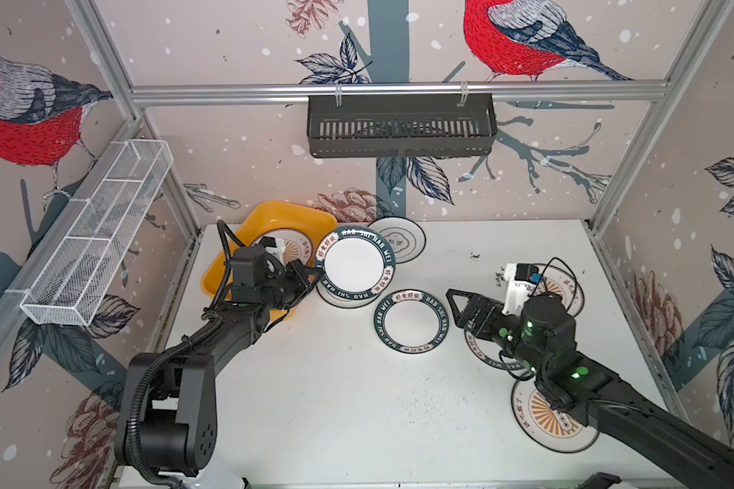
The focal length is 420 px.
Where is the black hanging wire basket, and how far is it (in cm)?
(465, 125), 95.7 cm
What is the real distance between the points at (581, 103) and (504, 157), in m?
0.211
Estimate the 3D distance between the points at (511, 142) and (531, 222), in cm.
26.7
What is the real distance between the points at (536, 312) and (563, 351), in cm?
6.6
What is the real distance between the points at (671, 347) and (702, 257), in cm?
24.8
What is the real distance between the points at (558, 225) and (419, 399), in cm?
67.0
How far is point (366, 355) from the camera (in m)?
0.972
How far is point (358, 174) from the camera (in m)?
1.138
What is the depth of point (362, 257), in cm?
93.8
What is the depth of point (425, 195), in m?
1.207
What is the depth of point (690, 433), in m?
0.483
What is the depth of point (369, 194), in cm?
119.5
